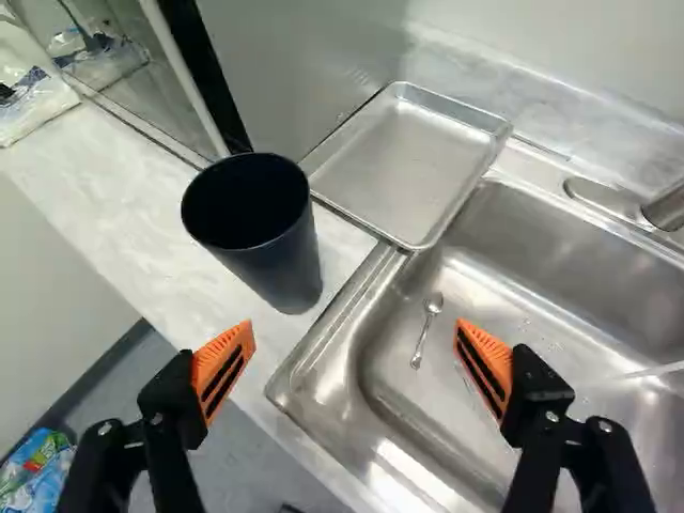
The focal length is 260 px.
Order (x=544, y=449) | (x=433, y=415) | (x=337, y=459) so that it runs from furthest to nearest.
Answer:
(x=433, y=415) > (x=337, y=459) > (x=544, y=449)

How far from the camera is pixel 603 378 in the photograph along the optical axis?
0.461 m

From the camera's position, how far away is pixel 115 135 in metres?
0.439

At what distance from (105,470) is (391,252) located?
31.0cm

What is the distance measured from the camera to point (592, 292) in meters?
0.439

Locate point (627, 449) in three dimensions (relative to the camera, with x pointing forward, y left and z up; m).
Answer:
(0.089, -0.102, -0.067)

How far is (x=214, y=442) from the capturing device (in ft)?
2.944

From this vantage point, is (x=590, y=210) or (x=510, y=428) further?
(x=590, y=210)

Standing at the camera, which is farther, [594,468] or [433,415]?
[433,415]

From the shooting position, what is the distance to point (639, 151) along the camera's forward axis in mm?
375

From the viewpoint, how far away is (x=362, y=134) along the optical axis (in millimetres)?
452

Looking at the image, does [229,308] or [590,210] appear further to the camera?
[590,210]

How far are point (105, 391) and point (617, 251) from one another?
161.6 centimetres

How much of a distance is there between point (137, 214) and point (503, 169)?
57.5 cm

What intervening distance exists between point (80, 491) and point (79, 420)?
4.660 ft

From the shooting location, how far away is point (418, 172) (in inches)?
16.09

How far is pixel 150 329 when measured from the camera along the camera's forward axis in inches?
43.15

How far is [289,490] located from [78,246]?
923mm

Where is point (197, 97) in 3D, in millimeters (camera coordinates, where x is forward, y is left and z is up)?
(222, 136, 149)

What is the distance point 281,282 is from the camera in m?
0.213

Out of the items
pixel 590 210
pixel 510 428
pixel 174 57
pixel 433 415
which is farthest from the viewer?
pixel 433 415

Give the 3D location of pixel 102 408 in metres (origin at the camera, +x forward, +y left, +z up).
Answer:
(0.979, 0.983, -0.555)

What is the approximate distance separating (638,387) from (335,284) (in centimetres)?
59.3
